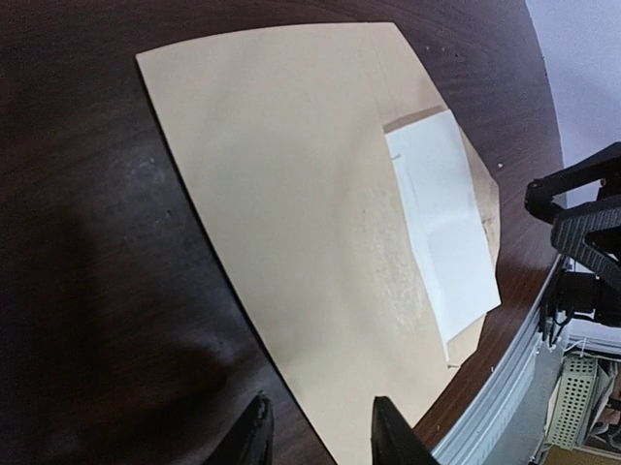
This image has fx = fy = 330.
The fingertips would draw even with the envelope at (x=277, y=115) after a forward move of 6 centimetres.
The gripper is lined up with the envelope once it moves 2 centimetres to the left and 8 centimetres up.
